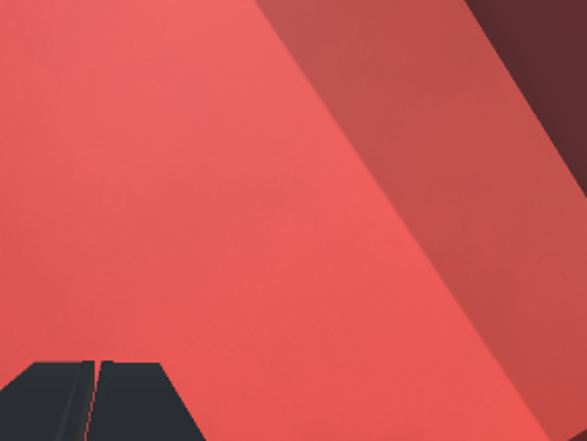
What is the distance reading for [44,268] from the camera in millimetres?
238

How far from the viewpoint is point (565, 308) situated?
26.2 centimetres

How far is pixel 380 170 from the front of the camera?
0.24 meters

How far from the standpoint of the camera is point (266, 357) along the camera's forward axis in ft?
0.83

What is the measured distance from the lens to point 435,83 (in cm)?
24.0

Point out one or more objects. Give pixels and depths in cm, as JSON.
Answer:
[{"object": "bin", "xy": [174, 151], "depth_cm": 23.5}]

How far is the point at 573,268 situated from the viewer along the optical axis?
0.26m
